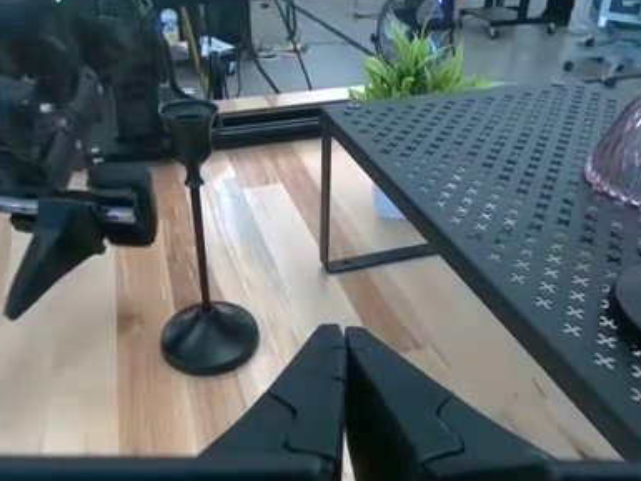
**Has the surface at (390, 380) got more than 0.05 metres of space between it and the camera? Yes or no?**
Yes.

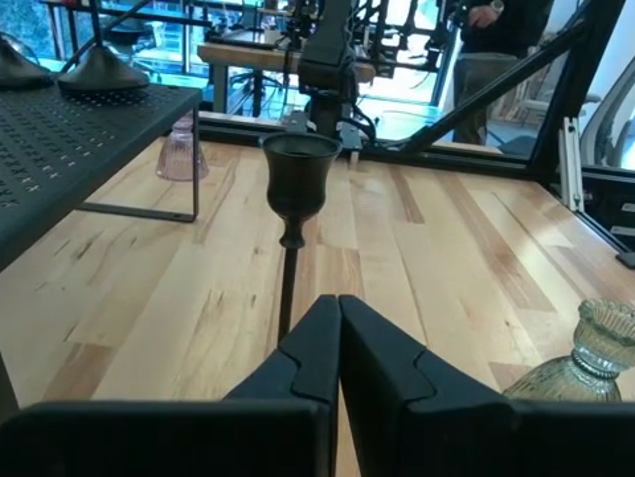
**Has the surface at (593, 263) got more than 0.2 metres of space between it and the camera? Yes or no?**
Yes.

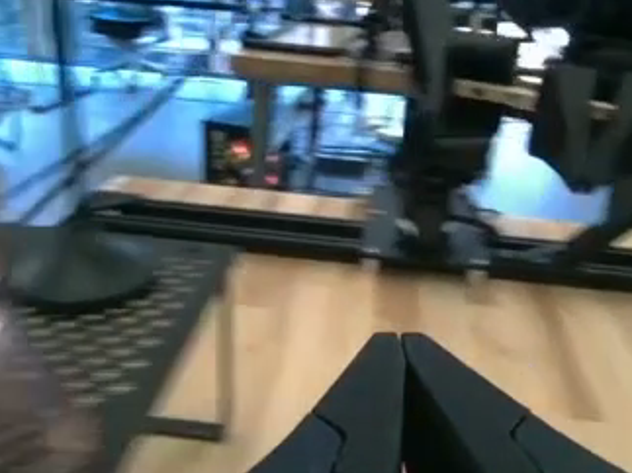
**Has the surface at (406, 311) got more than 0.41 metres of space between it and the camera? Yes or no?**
Yes.

